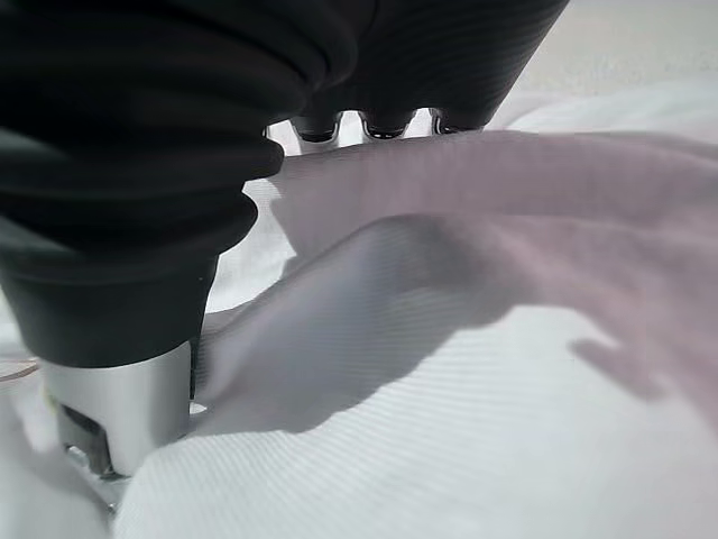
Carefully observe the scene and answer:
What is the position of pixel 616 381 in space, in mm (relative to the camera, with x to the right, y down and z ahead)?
(69, 24, 90)

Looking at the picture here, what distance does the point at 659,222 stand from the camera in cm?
10.7

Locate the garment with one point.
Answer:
(471, 338)

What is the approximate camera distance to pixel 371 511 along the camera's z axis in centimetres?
7.7

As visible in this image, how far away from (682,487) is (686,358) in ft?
0.110

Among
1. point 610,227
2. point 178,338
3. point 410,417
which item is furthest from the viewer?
point 610,227

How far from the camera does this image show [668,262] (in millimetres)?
103

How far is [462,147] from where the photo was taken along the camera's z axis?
11.3 cm

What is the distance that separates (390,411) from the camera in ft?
0.292

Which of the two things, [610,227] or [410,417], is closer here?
[410,417]

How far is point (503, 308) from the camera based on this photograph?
3.90 inches

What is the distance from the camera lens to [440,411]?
8.8 centimetres

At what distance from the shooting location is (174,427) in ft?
0.257

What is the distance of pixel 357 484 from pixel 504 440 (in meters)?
0.036

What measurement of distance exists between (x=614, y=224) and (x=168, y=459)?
140 millimetres

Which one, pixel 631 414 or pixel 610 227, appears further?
pixel 610 227

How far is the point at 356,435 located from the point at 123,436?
4.9 centimetres

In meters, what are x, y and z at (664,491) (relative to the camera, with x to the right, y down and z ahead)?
(0.069, 0.043, 0.075)
